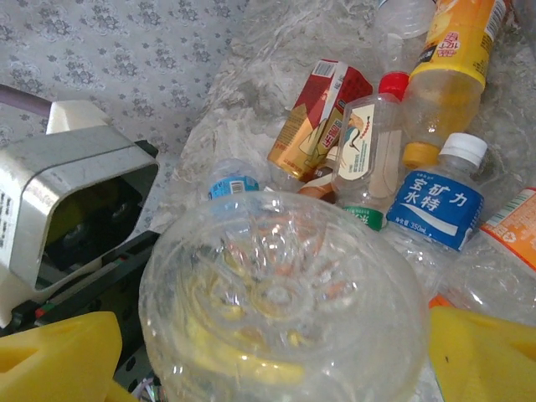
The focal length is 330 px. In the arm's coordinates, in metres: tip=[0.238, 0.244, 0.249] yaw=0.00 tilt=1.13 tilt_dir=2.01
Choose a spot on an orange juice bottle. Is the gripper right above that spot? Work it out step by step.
Orange juice bottle: pixel (452, 59)
Spot straight below the gripper: (486, 358)
Gap right in the picture ≈ 0.060 m (measured parallel to the ground, though from here the point appears left of the landing spot)
Gap up in the picture ≈ 0.221 m
Picture right, in the arm's axes = (cos(yaw), sin(yaw)) = (cos(0.00), sin(0.00)) = (1.000, 0.000)
Picture up, in the arm's axes = (-sin(yaw), cos(yaw)) = (0.000, 1.000)
Move = gap right × picture right + gap up × picture up = 0.060 × (1.000, 0.000) + 0.221 × (0.000, 1.000) = (0.060, 0.221) m
Goal = tip + move = (0.238, 0.244) + (0.060, 0.221) = (0.298, 0.465) m
Length of the move = √(0.060² + 0.221²) = 0.229 m
Lined up (within 0.02 m)? 0.229 ≥ 0.02, so no
